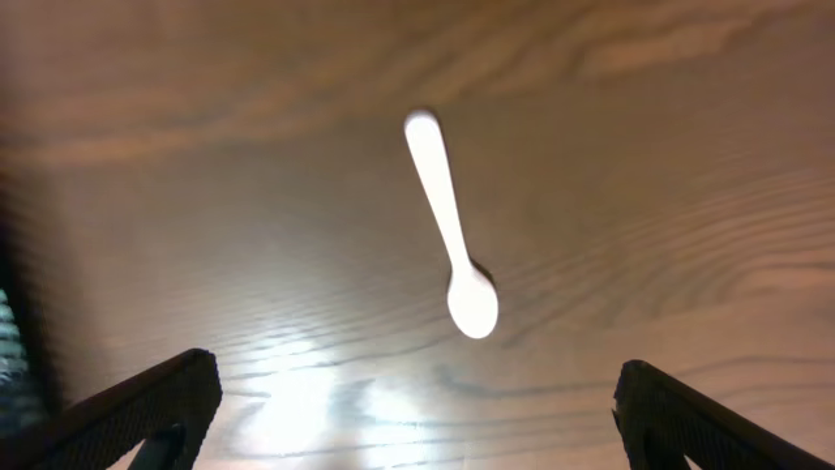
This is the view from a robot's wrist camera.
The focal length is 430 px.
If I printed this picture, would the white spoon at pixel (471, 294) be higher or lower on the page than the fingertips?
higher
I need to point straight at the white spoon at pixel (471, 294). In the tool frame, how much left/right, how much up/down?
right: 0.039 meters, down: 0.090 meters
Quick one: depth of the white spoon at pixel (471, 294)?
0.294 meters
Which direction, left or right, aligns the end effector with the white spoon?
right
